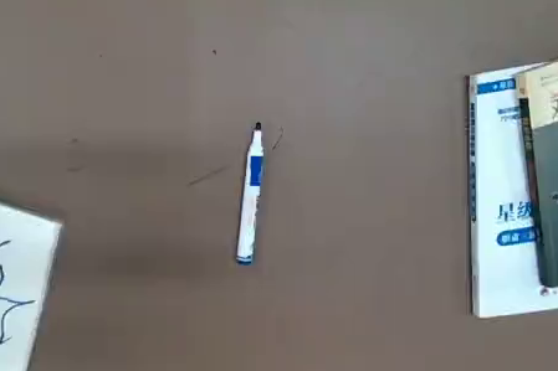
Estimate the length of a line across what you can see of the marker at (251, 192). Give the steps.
True span ≈ 13.8 cm
Edges: (243, 265), (259, 121)
Span in the image = sqrt((259 - 243)^2 + (265 - 121)^2) = 145 px
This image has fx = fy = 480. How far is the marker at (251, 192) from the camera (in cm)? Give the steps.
Depth = focal length * true span / span in the image = 480 * 13.8 / 145 = 45.7 cm
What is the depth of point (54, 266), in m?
0.50
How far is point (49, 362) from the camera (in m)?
0.53
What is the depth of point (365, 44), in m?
0.43
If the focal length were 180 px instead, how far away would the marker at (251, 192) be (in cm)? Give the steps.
Depth = focal length * true span / span in the image = 180 * 13.8 / 145 = 17.1 cm
